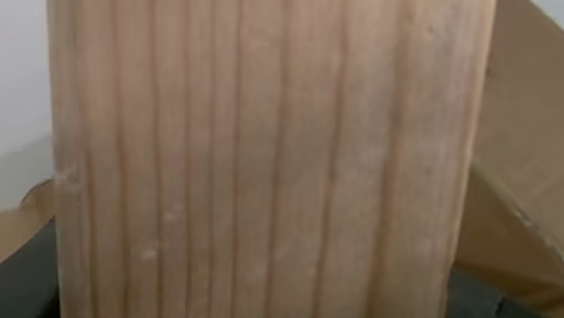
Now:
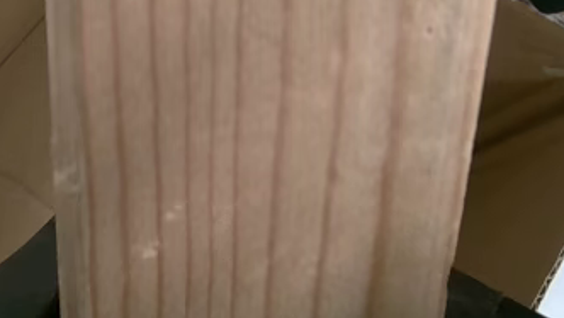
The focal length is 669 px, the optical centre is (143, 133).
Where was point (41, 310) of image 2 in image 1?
on the gripper
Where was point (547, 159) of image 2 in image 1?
out of view
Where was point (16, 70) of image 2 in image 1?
hidden
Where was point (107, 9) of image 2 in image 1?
moved
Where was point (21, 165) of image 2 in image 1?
hidden
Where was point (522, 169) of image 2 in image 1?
out of view
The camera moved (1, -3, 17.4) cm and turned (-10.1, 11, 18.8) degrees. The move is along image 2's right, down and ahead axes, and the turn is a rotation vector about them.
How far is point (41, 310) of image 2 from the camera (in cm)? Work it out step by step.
Match in image 1: it moves with the camera, so can't triangulate
Estimated depth ≈ 7.1 cm
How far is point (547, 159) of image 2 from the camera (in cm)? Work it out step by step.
Match in image 1: out of view, so can't triangulate
Estimated depth ≈ 23.3 cm
